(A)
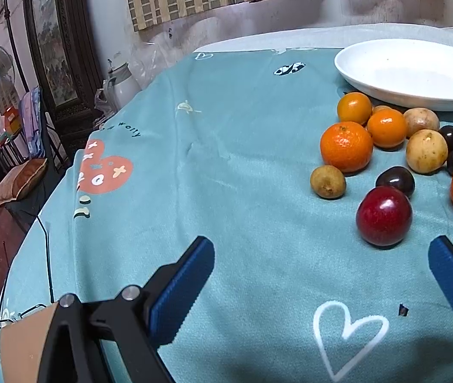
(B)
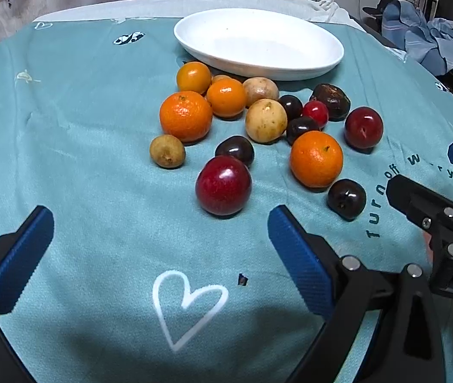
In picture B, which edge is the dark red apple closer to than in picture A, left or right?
Left

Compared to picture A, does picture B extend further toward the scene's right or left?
Right

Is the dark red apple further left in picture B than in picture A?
Yes

